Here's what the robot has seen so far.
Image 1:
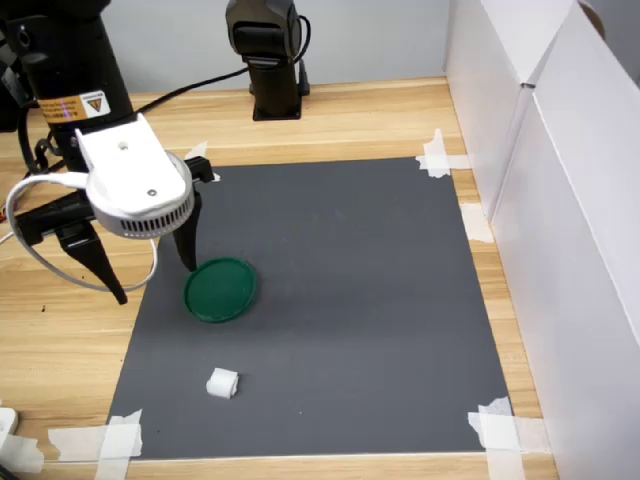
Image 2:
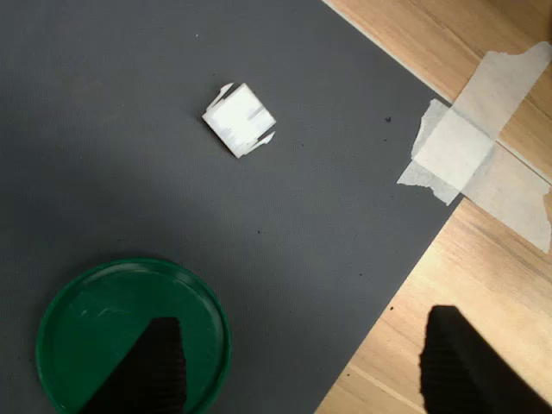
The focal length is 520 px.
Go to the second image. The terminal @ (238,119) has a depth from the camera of 241 mm.
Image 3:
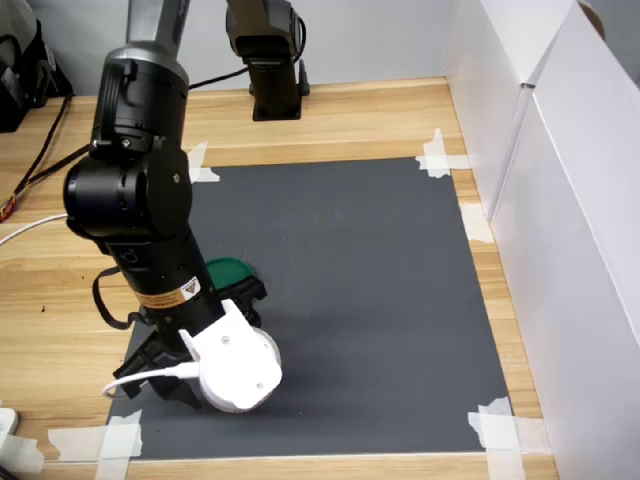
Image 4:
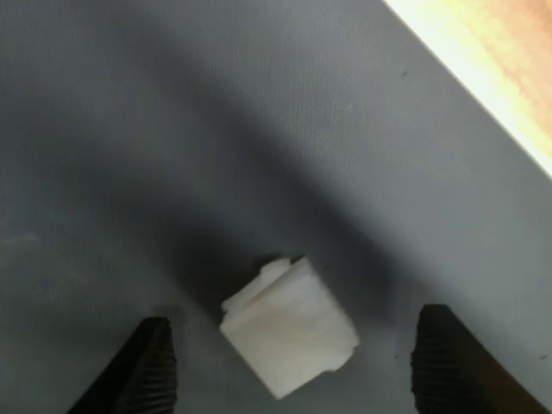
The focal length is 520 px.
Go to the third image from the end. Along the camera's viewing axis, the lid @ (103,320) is 248 mm out.
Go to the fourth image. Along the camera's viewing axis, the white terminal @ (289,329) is 123 mm out.
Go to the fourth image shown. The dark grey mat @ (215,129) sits 117 mm from the camera.
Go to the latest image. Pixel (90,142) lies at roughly 116 mm from the camera.
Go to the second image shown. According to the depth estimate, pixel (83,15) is 234 mm from the camera.
